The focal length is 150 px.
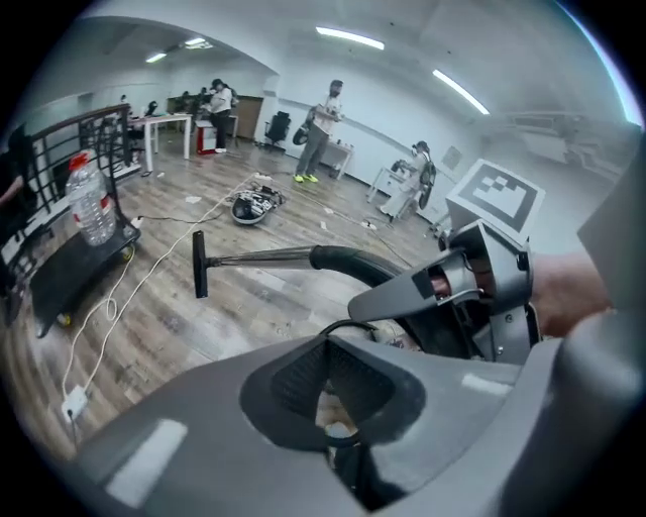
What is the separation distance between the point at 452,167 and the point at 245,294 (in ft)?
17.594

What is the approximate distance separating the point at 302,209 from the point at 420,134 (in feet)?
13.225

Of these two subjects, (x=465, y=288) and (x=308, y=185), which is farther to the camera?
(x=308, y=185)

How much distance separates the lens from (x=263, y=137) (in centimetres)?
362.6

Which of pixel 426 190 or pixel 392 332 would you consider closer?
pixel 392 332

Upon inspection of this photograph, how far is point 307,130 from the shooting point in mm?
2111

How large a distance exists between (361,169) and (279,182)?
9.271 ft

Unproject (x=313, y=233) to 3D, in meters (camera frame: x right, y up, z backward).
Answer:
(-0.111, 0.253, -1.513)

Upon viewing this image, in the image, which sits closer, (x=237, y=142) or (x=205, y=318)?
(x=205, y=318)

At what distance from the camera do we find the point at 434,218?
12.843 feet

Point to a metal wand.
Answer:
[260, 260]

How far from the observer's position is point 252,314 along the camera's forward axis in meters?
0.775

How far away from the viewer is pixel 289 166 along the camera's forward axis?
2.956 metres

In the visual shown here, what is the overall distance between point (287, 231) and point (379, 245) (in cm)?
113.0

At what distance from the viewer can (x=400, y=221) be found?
2.930 m

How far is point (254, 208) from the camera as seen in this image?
1219mm

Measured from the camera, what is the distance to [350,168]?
12.921ft

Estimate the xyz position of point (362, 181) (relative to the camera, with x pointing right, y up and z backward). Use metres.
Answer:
(1.127, 2.287, -4.136)
